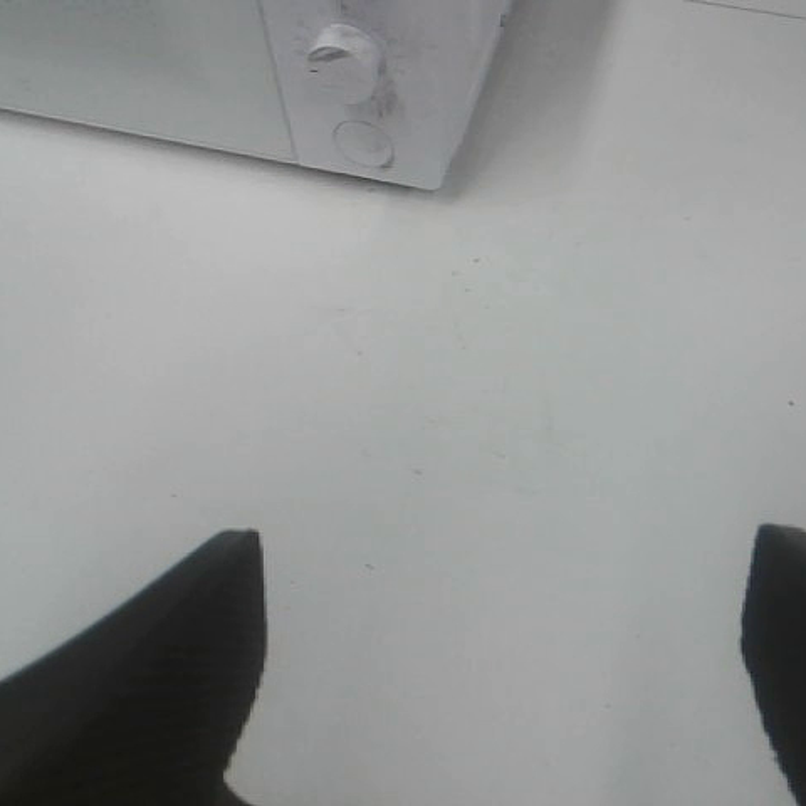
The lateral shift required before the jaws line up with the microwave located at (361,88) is 67 millimeters left.
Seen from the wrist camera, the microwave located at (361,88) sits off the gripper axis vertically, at 53 millimeters up.
